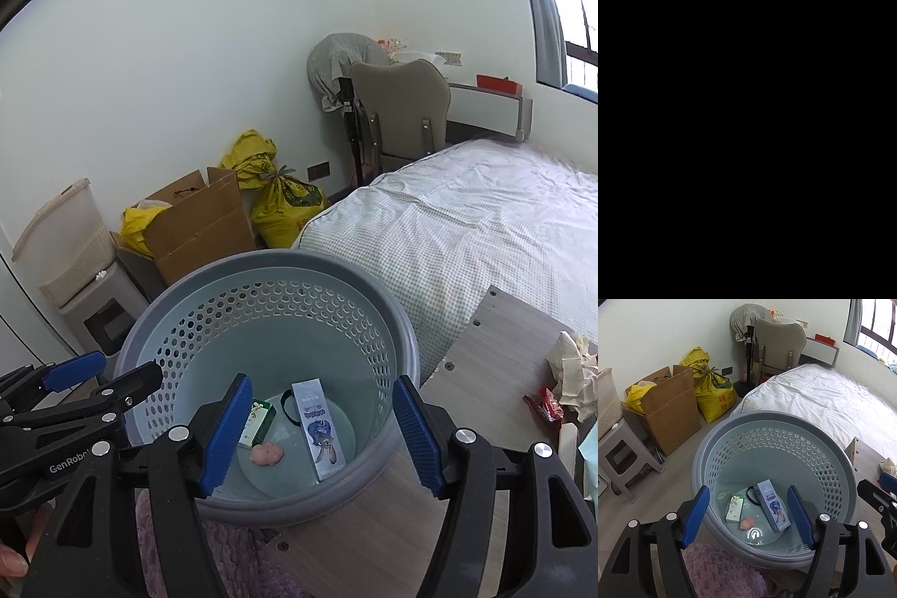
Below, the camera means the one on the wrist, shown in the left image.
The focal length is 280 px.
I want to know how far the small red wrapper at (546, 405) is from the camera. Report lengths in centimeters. 13.1cm.
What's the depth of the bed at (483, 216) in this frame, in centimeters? 49.0cm.
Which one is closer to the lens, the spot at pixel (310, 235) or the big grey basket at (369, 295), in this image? The big grey basket at (369, 295).
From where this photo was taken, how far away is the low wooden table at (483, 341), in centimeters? 20.3cm.
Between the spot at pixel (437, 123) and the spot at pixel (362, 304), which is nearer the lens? The spot at pixel (362, 304).
